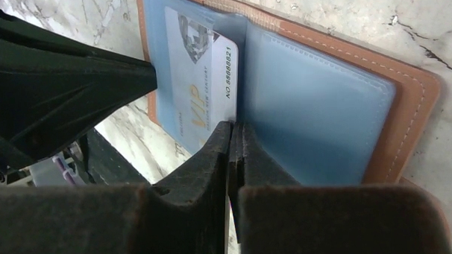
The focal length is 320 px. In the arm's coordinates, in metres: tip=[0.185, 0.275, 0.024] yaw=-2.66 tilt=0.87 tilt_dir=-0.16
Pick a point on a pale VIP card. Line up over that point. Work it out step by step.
Pale VIP card: at (202, 52)
Spot straight below the gripper: (254, 117)
Gap right in the picture ≈ -0.023 m
Gap up in the picture ≈ 0.031 m
Picture right, in the arm's axes = (cos(yaw), sin(yaw)) = (cos(-2.66), sin(-2.66)) = (-0.886, -0.463)
Picture up, in the arm's axes = (-sin(yaw), cos(yaw)) = (0.463, -0.886)
Move = gap right * picture right + gap up * picture up = -0.023 * (-0.886, -0.463) + 0.031 * (0.463, -0.886) = (0.035, -0.017) m
Goal = tip + move = (0.185, 0.275) + (0.035, -0.017) = (0.220, 0.258) m
Distance to move = sqrt(0.035^2 + (-0.017)^2) = 0.039 m
Lined up before moving (within 0.02 m)? 0.039 >= 0.02, so no
